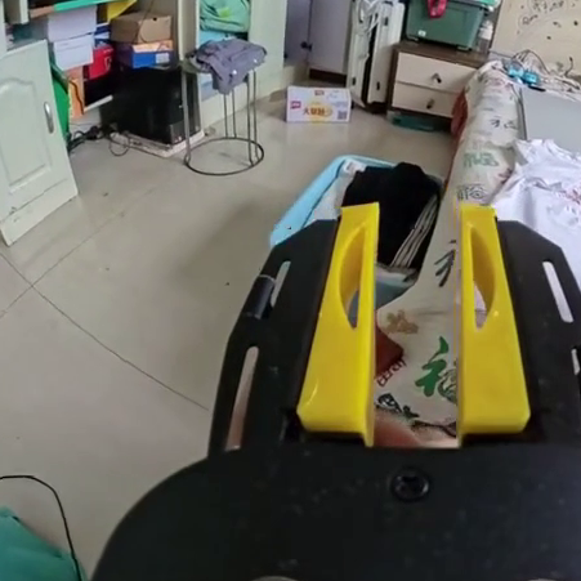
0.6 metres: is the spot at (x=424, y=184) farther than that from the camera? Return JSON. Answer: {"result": true}
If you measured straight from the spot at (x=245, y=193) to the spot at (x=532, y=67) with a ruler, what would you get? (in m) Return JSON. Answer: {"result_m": 2.14}
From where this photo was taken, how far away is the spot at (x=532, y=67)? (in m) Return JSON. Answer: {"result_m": 1.77}
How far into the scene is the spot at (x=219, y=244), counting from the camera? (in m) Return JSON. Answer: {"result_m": 1.62}
